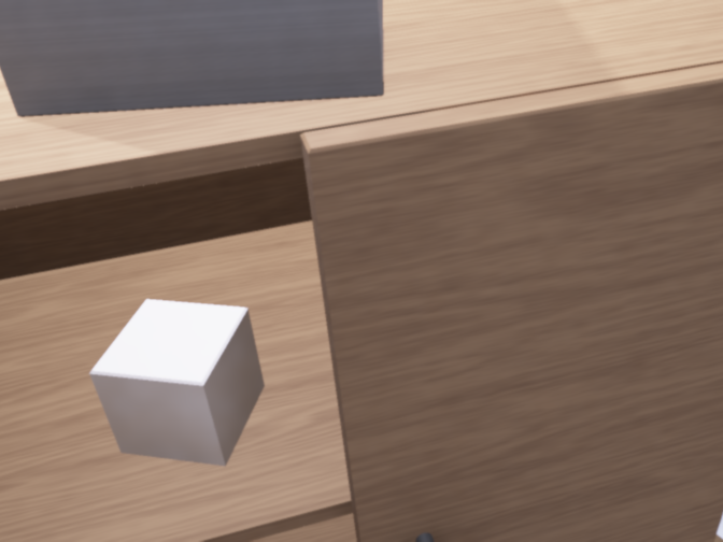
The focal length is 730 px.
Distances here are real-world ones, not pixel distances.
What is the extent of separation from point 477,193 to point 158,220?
0.322 m

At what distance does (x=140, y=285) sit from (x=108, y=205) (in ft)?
0.190

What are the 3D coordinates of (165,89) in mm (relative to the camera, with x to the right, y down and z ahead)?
(-65, -60, 247)

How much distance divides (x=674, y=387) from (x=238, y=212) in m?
0.314

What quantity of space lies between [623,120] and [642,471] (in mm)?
193

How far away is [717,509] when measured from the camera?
38.8cm

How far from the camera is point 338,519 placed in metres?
0.536

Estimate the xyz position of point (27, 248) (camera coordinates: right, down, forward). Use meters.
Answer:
(-0.221, -0.015, 0.497)

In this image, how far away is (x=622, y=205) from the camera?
0.257 meters

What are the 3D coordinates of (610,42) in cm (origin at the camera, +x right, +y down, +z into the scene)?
(9.5, -8.7, 27.5)

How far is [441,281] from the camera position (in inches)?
10.06

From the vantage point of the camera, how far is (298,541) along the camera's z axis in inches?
20.66

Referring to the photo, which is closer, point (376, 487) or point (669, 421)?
point (376, 487)

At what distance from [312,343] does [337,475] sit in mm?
98

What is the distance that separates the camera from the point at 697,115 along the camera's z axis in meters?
0.243

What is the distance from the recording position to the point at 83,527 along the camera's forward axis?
1.092 feet

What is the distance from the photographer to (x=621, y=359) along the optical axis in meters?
0.302

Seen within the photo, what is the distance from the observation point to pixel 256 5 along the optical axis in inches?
9.06

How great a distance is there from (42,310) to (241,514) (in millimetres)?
221
